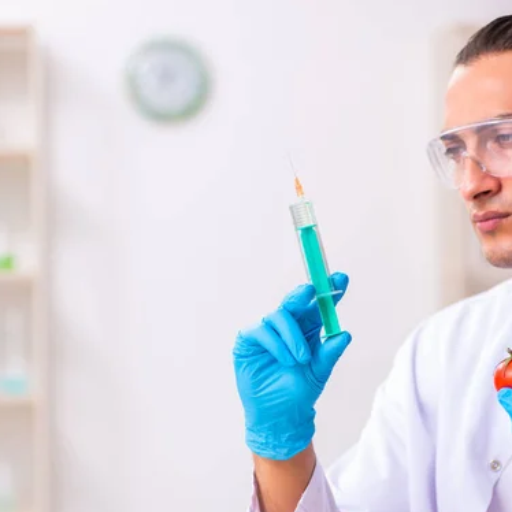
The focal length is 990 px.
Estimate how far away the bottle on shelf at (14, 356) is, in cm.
354.1
